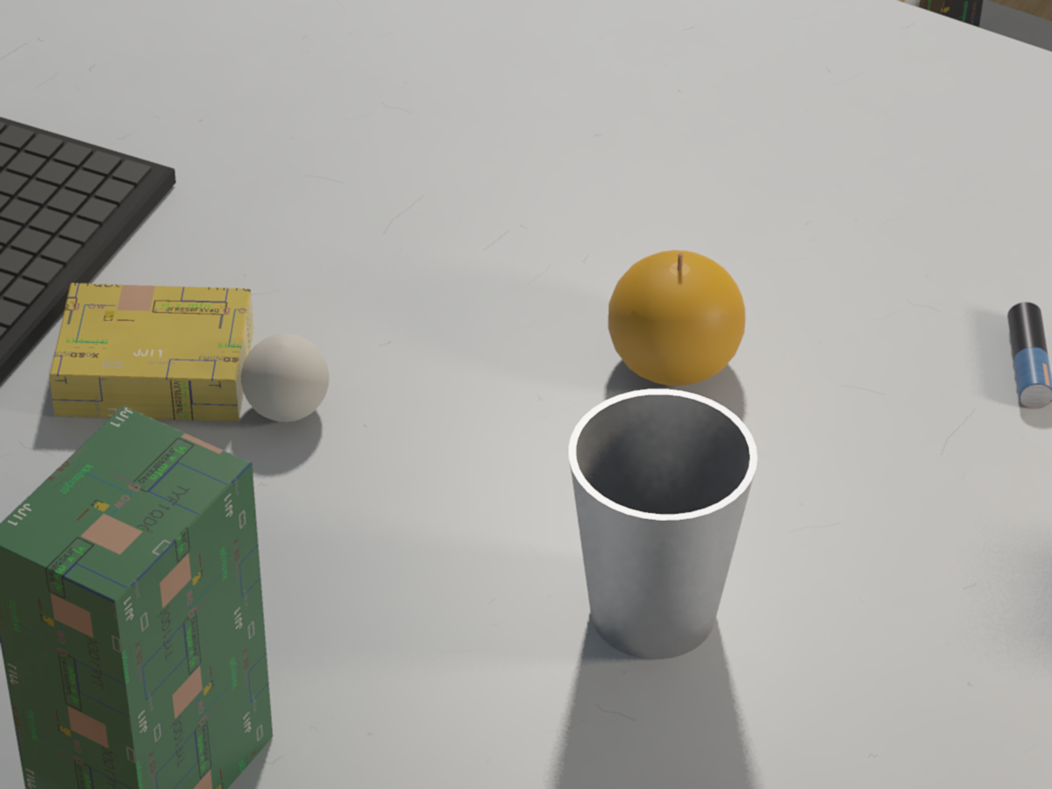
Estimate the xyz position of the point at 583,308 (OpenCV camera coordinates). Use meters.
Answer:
(0.031, -0.047, 1.515)

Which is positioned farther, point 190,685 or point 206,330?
point 206,330

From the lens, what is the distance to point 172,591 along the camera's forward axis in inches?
45.27

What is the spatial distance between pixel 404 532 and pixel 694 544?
184mm

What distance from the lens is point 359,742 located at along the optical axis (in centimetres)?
128.9

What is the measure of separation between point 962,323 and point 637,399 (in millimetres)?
275

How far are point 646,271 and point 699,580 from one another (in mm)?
213

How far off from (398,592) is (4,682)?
19.2 cm

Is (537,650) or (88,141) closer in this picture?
(537,650)

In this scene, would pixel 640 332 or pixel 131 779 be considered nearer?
pixel 131 779

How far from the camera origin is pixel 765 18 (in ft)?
5.632

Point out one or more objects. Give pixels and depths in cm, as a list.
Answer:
- cup (652, 556): 126.8 cm
- battery (1030, 355): 146.4 cm

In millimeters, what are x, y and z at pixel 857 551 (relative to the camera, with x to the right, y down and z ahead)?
(164, 78, 1382)

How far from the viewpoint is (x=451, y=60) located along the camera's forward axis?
1.681m

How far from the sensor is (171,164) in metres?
1.604

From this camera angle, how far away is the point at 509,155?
1.613m

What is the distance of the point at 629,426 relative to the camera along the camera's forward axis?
1315mm

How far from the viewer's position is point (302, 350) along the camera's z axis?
56.02 inches
